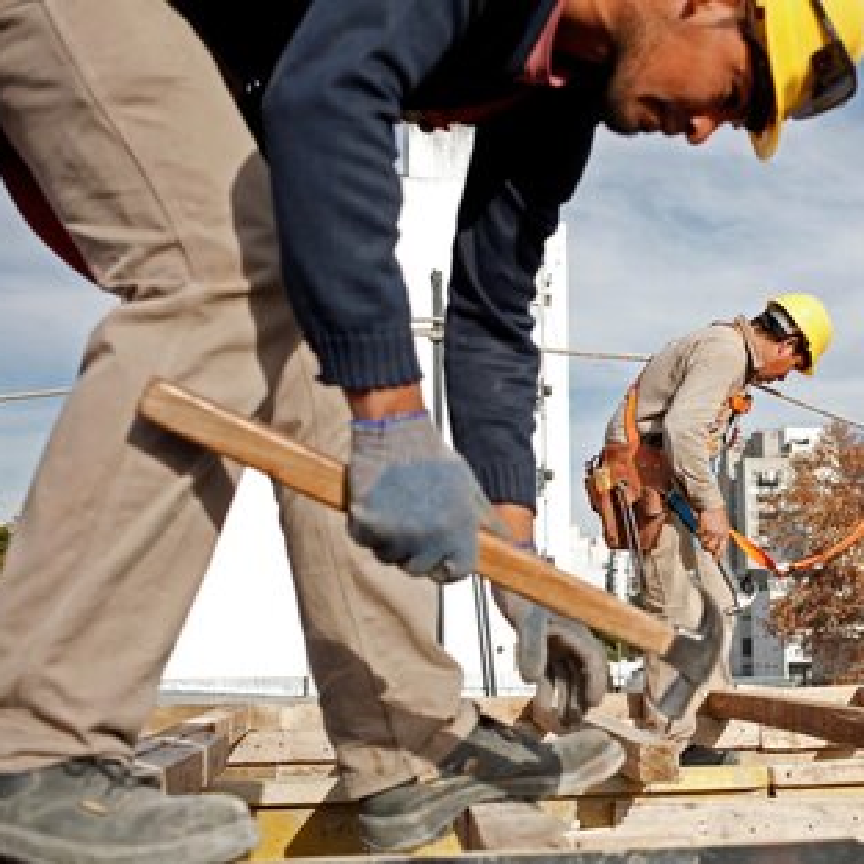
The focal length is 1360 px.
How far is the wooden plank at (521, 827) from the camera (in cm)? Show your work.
Edge pixels: (458, 827), (566, 827)
Physical size: about 16.9 cm
Size in pixels = 566 - 458 = 108 px
Distance = focal length * physical size / size in pixels = 1360 * 16.9 / 108 = 212.8 cm
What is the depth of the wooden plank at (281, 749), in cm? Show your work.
Edge pixels: (230, 755), (334, 755)
Physical size: about 34.8 cm
Size in pixels = 334 - 230 = 104 px
Distance = focal length * physical size / size in pixels = 1360 * 34.8 / 104 = 455.1 cm
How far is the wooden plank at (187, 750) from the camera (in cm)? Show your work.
Edge pixels: (141, 762), (250, 716)
Physical size: about 24.7 cm
Size in pixels = sqrt((250 - 141)^2 + (762 - 716)^2) = 118 px
Distance = focal length * physical size / size in pixels = 1360 * 24.7 / 118 = 284.7 cm
